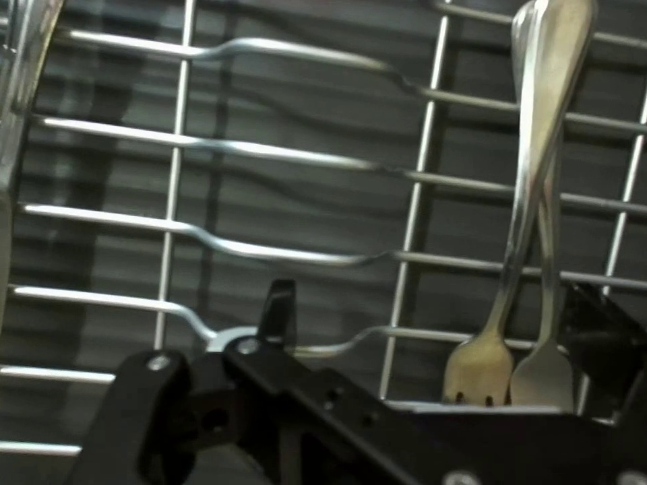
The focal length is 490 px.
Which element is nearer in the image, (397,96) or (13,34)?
(13,34)

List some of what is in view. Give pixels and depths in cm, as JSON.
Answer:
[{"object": "crossed forks", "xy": [526, 203], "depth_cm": 19.2}]

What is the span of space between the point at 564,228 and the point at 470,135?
0.189ft

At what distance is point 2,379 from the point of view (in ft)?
0.70

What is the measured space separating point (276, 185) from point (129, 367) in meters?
0.12

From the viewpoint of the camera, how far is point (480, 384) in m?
0.20

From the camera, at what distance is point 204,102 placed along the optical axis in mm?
202

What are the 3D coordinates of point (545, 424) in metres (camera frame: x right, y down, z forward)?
(0.042, 0.034, 0.092)

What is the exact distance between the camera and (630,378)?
4.88 inches

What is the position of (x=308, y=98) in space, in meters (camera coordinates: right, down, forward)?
(-0.006, -0.059, 0.203)

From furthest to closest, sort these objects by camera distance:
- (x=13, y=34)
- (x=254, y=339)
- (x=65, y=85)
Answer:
(x=65, y=85), (x=13, y=34), (x=254, y=339)

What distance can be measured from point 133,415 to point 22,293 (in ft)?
0.40

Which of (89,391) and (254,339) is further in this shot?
(89,391)

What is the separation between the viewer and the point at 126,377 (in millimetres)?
103

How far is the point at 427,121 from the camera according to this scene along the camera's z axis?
0.665 ft

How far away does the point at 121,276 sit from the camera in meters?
0.21

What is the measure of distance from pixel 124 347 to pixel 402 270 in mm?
124

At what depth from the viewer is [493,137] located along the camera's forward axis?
0.680ft
